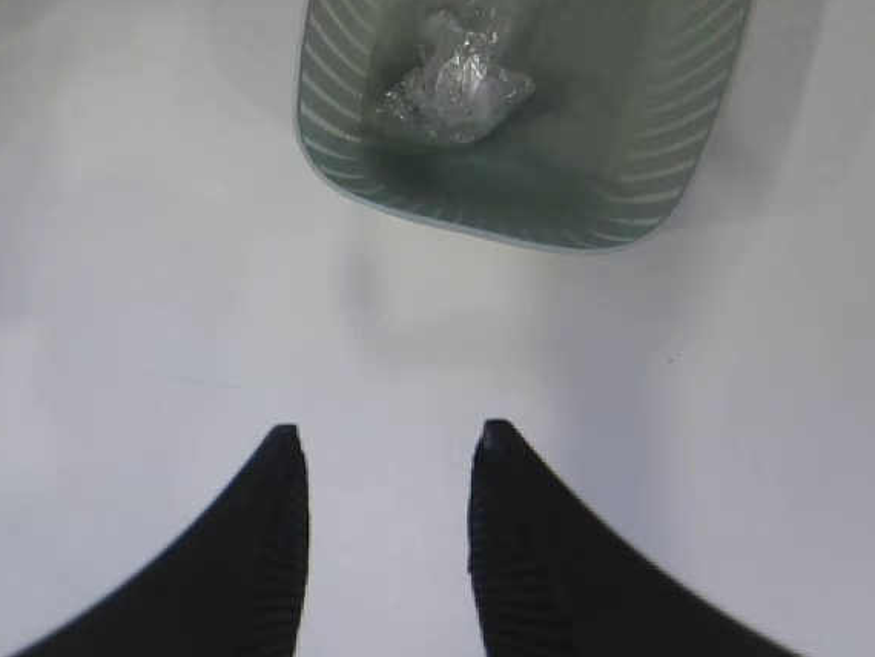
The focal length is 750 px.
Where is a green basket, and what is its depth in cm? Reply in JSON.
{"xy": [511, 177], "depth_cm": 36.0}
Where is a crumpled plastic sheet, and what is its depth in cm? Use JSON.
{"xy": [453, 83], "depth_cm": 32.8}
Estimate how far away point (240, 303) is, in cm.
37.5
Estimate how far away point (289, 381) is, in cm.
37.2
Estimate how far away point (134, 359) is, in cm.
38.0
